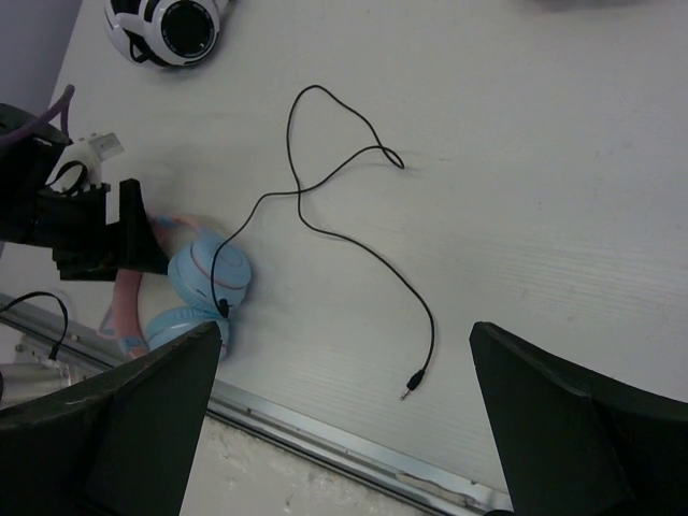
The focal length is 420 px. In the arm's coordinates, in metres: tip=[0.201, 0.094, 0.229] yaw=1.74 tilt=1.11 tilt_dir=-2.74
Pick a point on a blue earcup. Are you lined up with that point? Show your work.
Blue earcup: pixel (189, 266)
Where the gripper would land if lowered vertically: (463, 341)
Gap right in the picture ≈ -0.243 m
Gap up in the picture ≈ 0.075 m
Picture right, in the arm's axes = (cos(yaw), sin(yaw)) = (cos(1.74), sin(1.74)) = (-0.168, 0.986)
Picture up, in the arm's axes = (-sin(yaw), cos(yaw)) = (-0.986, -0.168)
Move = gap right · picture right + gap up · picture up = -0.243 · (-0.168, 0.986) + 0.075 · (-0.986, -0.168) = (-0.033, -0.252) m
New position = tip + move = (0.201, 0.094) + (-0.033, -0.252) = (0.168, -0.158) m
Distance to move = √((-0.033)² + (-0.252)²) = 0.254 m
Lined up (within 0.02 m)? 0.254 ≥ 0.02, so no
